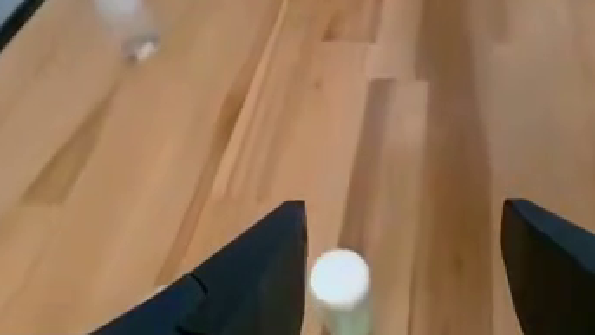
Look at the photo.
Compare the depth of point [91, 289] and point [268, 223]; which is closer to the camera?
point [268, 223]

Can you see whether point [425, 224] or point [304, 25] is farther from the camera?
point [304, 25]

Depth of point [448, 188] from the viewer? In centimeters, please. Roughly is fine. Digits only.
34

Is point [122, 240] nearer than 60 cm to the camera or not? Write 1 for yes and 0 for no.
1

